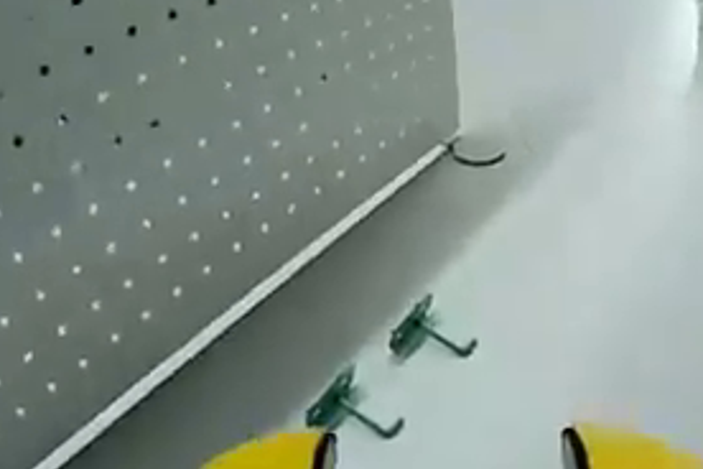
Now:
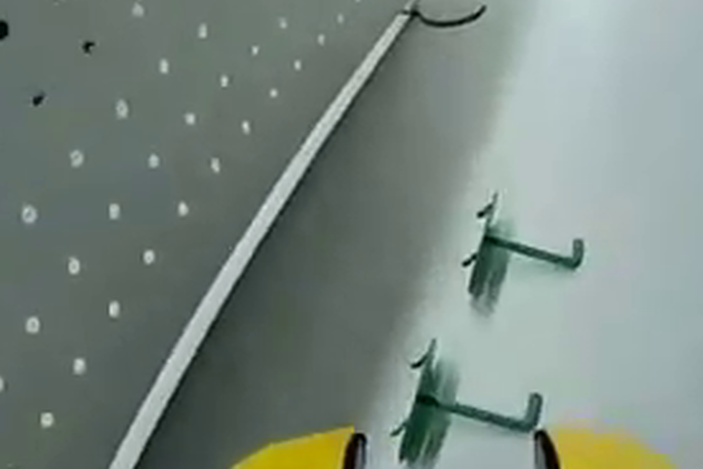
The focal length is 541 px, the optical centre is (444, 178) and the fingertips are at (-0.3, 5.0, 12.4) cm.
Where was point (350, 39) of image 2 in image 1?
[387, 159]
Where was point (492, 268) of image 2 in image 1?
[413, 341]
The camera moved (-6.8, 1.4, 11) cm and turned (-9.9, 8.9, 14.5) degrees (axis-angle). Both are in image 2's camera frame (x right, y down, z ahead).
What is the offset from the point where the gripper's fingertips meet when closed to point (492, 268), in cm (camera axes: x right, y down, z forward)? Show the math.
In image 1: (413, 341)
Lens distortion: small
Corrected for the turn = (413, 341) rotated by (9.9, -8.9, -14.5) degrees = (360, 259)
Disparity in x = 360 − 492 = -132 px
Pixels from centre = 360 − 444 = -84 px
Depth = (focal length × move right − pixels from centre × move ahead) / disparity = (541 × (-6.8) − (-84) × 11) / (-132) = (-3678.8 − (-924)) / (-132) = -2754.8 / (-132) = 20.9 cm
Right of the camera = (x − centre x) × depth / focal length = (492 − 444) × 20.9 / 541 = 1.9 cm
Down from the camera = (y − centre y) × depth / focal length = (268 − 178) × 20.9 / 541 = 3.5 cm
Offset = (right, down, depth) − fingertips = (1.9, 3.5, 20.9) − (-0.3, 5.0, 12.4) = (2.2, -1.5, 8.5) cm
Between the fingers? no
